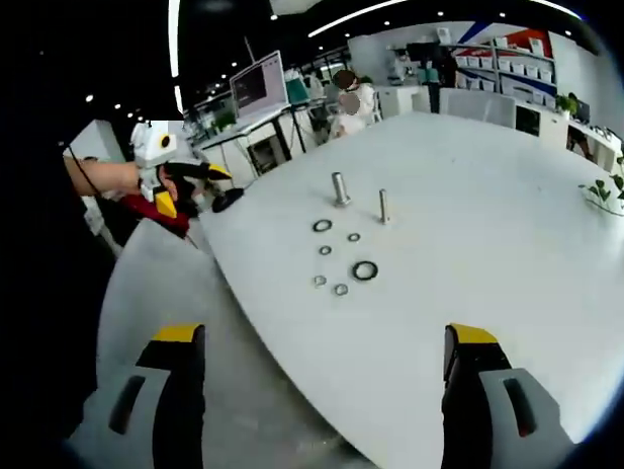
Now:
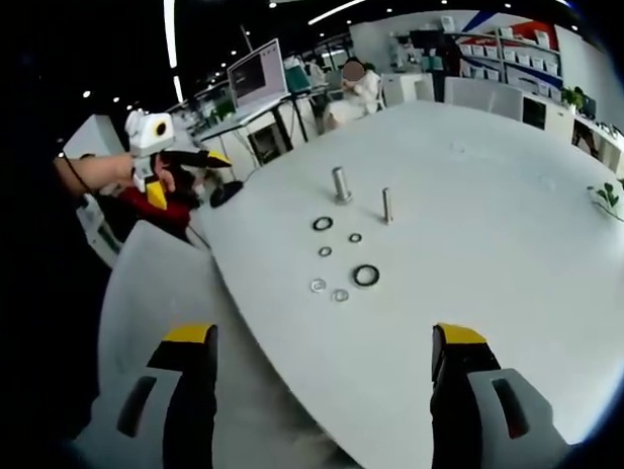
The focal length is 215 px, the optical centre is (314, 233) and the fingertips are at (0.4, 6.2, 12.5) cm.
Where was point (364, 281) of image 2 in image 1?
[363, 276]
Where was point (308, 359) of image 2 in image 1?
[312, 353]
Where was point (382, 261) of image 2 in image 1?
[380, 258]
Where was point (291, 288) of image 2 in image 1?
[292, 284]
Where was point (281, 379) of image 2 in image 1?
[287, 376]
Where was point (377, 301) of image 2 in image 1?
[377, 295]
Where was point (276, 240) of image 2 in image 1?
[277, 242]
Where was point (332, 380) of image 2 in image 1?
[336, 373]
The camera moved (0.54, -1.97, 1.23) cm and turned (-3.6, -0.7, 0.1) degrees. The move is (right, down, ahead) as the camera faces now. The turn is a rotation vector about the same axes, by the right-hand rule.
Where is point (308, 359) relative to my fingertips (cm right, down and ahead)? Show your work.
Same point in image 1: (312, 353)
Lens distortion: too large to triangulate
Depth by eye ≈ 20.1 cm
Right of the camera ≈ -0.5 cm
Down from the camera ≈ 13.4 cm
From the fingertips = (right, down, depth) - fingertips = (-0.5, 13.4, 20.1) - (0.4, 6.2, 12.5) = (-0.9, 7.2, 7.6) cm
Is that point where the fingertips would close? no
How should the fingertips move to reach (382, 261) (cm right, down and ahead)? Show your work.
Same point in image 1: (380, 258)
Lens distortion: small
Corrected for the turn = (380, 258) rotated by (3.6, 0.7, -0.1) degrees = (383, 244)
Disparity in y = 244 - 261 = -17 px
Pixels from centre = 244 - 233 = 11 px
Depth = (focal length · move down - pixels from centre · move ahead) / disparity = (215 · (-1.97) - 11 · 1.23) / (-17) = (-423.55 - 13.53) / (-17) = -437.08 / (-17) = 25.7 cm
Right of the camera ≈ 8.6 cm
Down from the camera ≈ 3.6 cm
From the fingertips = (right, down, depth) - fingertips = (8.6, 3.6, 25.7) - (0.4, 6.2, 12.5) = (8.2, -2.6, 13.2) cm
Is that point where the fingertips would close? no
